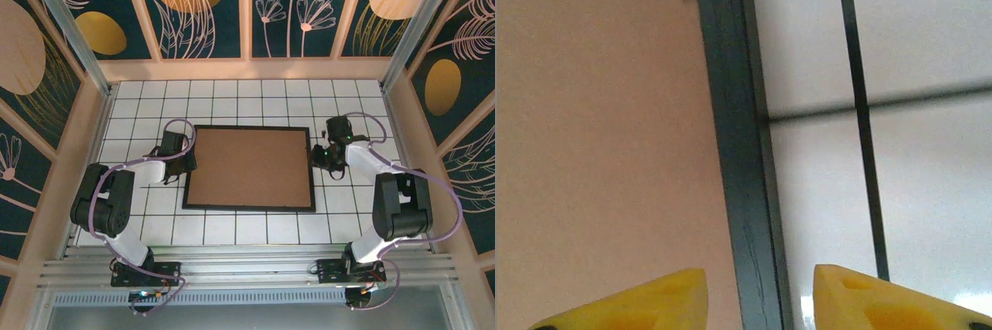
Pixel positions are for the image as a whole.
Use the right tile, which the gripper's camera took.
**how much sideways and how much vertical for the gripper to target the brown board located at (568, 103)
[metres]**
left by 0.078 m, up by 0.018 m

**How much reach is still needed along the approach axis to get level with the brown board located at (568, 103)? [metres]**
roughly 0.080 m

